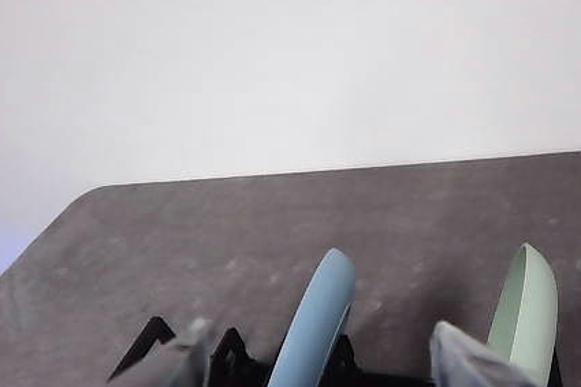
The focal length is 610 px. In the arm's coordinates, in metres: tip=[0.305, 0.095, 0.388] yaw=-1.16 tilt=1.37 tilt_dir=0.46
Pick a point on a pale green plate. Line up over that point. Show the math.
Pale green plate: pixel (524, 308)
Going straight down, the gripper lands: below the picture
Offset right in the picture: about 0.077 m
Offset up in the picture: about 0.174 m
Picture right, in the arm's axes = (cos(yaw), sin(yaw)) = (cos(-1.16), sin(-1.16)) = (0.399, -0.917)
Picture up, in the arm's axes = (-sin(yaw), cos(yaw)) = (0.917, 0.399)
Move = offset right * picture right + offset up * picture up = 0.077 * (0.399, -0.917) + 0.174 * (0.917, 0.399) = (0.190, -0.001) m
Target = tip + move = (0.305, 0.095) + (0.190, -0.001) = (0.495, 0.094) m
Length of the move = sqrt(0.190^2 + (-0.001)^2) = 0.190 m
Already lined up (within 0.02 m)? 0.190 >= 0.02, so no
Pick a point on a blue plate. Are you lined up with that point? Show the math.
Blue plate: pixel (300, 361)
Going straight down, the gripper lands: below the picture
Offset right in the picture: about -0.067 m
Offset up in the picture: about 0.194 m
Picture right, in the arm's axes = (cos(yaw), sin(yaw)) = (cos(-1.16), sin(-1.16)) = (0.399, -0.917)
Picture up, in the arm's axes = (-sin(yaw), cos(yaw)) = (0.917, 0.399)
Move = offset right * picture right + offset up * picture up = -0.067 * (0.399, -0.917) + 0.194 * (0.917, 0.399) = (0.151, 0.139) m
Target = tip + move = (0.305, 0.095) + (0.151, 0.139) = (0.456, 0.234) m
Length of the move = sqrt(0.151^2 + 0.139^2) = 0.205 m
Lined up (within 0.02 m)? 0.205 >= 0.02, so no
